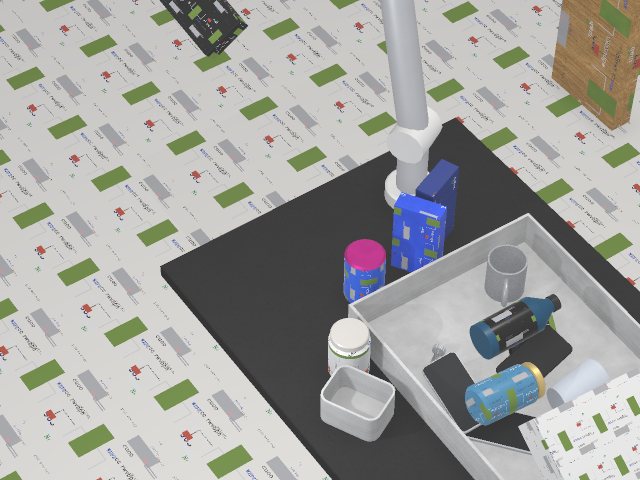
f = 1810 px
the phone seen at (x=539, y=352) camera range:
315 centimeters
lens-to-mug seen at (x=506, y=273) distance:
331 centimeters
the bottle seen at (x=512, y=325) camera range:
311 centimeters
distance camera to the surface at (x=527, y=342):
315 centimeters
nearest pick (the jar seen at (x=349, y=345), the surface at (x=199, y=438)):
The jar seen at (x=349, y=345)
